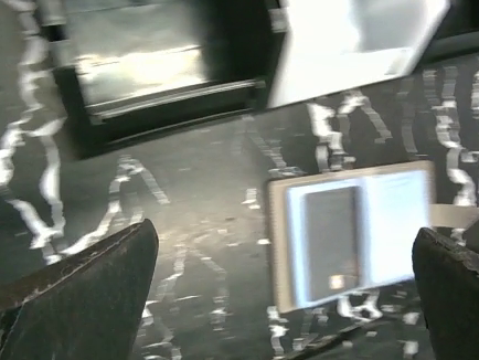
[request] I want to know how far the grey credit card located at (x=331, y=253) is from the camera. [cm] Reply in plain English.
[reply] From the lens, the grey credit card located at (x=331, y=253) is about 34.1 centimetres away.
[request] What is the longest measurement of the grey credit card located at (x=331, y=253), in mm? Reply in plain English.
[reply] From one end to the other, the grey credit card located at (x=331, y=253) is roughly 84 millimetres.
